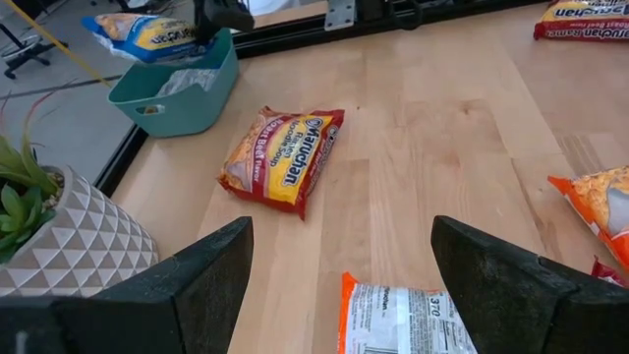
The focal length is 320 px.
Compute the depth of the surface at (563,170) in camera coordinates. Answer in centimeters.
Answer: 29.1
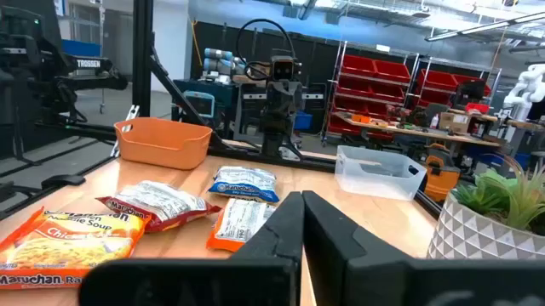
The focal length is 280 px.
Compute the depth of the surface at (244,237) in camera coordinates. Answer in centimeters.
Answer: 37.2
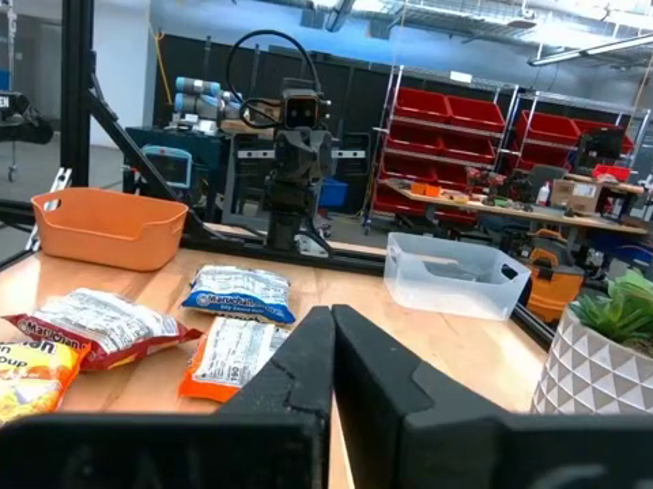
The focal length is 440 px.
Compute the depth of the surface at (99,204) in camera coordinates. Answer in centimeters.
Answer: 68.8
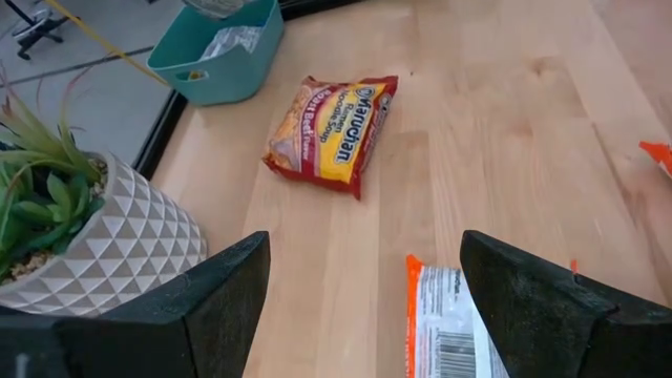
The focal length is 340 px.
Compute the depth of the surface at (58,297) in camera coordinates. Answer in centimeters.
Answer: 23.1
